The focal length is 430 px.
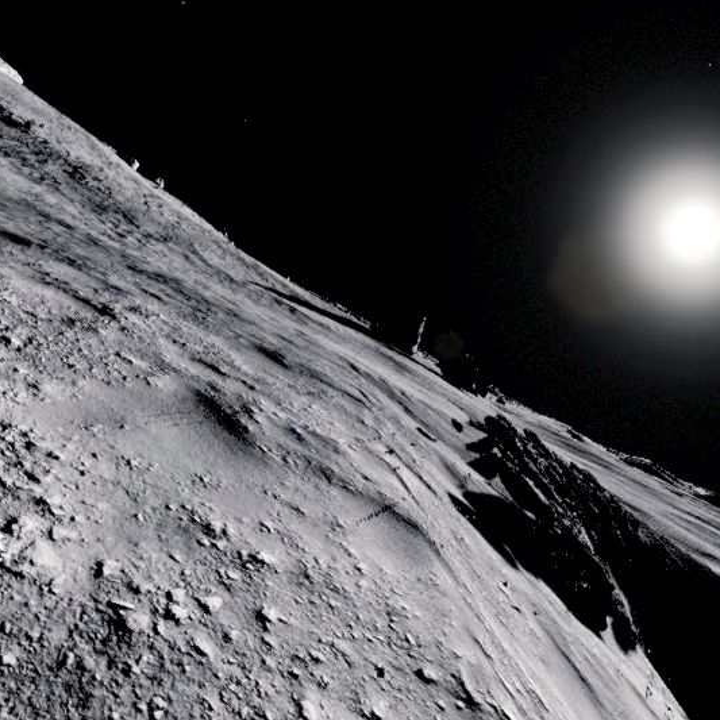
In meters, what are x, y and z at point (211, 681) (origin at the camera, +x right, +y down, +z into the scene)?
(-0.45, 0.98, 1.31)

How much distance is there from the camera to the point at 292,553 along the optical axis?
2151 mm

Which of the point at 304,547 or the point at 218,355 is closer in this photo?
the point at 304,547

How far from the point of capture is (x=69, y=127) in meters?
60.5

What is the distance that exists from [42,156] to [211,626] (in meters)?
46.1

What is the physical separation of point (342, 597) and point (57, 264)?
21.1 ft

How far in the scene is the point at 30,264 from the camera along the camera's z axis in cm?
537

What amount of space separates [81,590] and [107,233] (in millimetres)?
22368

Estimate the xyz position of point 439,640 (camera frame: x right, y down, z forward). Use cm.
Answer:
(39, 137, 203)

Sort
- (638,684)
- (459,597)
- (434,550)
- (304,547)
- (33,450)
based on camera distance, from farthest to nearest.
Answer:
1. (638,684)
2. (434,550)
3. (459,597)
4. (304,547)
5. (33,450)

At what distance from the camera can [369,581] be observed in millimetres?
2236

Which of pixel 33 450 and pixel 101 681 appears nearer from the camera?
pixel 101 681

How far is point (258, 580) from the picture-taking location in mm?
1846

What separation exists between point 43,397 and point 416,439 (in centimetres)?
675

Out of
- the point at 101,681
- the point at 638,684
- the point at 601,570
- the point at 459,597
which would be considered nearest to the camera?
the point at 101,681

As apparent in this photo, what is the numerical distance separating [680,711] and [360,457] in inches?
267

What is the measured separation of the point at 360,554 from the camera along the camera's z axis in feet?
8.05

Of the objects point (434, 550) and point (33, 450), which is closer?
point (33, 450)

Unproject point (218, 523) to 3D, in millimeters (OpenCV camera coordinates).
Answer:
(-678, 791, 2096)

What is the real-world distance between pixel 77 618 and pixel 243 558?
71 cm

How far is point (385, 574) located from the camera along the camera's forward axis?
2.38 m

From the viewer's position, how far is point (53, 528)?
5.25 feet

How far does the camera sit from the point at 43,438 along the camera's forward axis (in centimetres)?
209
